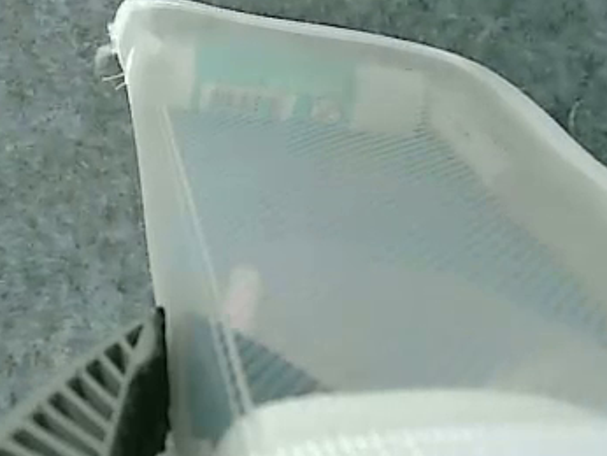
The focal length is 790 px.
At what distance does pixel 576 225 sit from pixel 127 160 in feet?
0.521

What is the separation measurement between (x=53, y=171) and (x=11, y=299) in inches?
1.77

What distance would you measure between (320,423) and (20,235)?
0.614 ft

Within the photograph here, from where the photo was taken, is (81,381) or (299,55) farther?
(299,55)

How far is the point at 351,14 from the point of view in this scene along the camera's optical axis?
0.288 metres

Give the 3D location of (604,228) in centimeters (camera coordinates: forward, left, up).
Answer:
(28.9, -10.6, 0.0)

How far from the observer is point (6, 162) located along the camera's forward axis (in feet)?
0.852

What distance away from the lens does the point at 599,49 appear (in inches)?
12.34

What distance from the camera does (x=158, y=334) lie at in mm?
138

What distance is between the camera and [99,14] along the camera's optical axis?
0.269 metres

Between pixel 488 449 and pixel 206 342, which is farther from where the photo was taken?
pixel 206 342

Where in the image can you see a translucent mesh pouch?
[399,262]

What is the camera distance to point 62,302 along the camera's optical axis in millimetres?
260

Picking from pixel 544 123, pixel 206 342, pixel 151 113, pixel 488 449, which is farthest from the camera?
pixel 544 123

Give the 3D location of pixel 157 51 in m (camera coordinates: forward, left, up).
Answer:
(0.261, 0.048, 0.058)

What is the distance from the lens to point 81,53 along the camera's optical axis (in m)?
0.267

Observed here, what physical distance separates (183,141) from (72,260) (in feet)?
0.182

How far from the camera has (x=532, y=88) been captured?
11.96 inches
